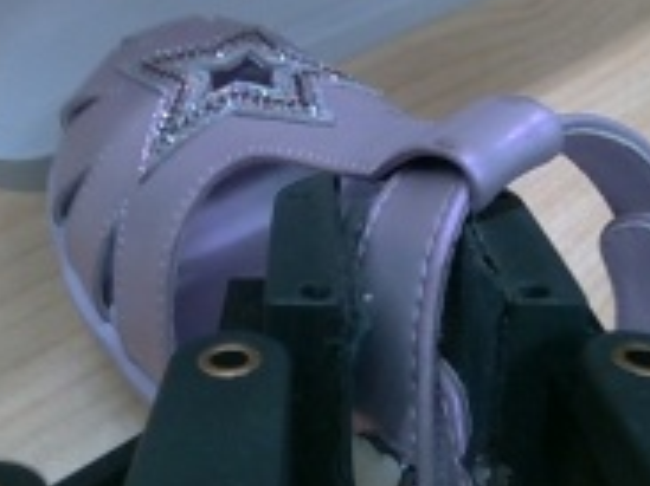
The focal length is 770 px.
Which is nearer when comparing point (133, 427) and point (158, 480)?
point (158, 480)

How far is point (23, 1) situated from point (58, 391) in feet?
0.373

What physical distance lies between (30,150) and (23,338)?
45mm

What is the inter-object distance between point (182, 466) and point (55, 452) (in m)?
0.106

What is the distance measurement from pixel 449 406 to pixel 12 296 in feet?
0.386

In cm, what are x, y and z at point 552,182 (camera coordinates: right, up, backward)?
(5.9, 1.6, -20.2)

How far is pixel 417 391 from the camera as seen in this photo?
0.084m

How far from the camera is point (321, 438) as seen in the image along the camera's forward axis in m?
0.079

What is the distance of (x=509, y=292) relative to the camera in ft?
0.255

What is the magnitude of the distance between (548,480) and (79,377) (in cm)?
10.9

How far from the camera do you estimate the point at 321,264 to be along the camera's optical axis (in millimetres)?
83

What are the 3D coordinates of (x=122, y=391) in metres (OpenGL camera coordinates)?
(-0.042, -0.031, -0.161)

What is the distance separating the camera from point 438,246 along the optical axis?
0.086 m

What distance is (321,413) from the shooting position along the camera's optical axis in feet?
0.256

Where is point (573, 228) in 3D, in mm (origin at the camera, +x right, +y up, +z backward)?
(62, 4, -195)

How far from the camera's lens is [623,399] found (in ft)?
0.215

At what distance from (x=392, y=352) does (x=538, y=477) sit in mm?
20

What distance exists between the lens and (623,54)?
23.3 centimetres

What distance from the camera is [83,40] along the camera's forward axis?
0.203 metres
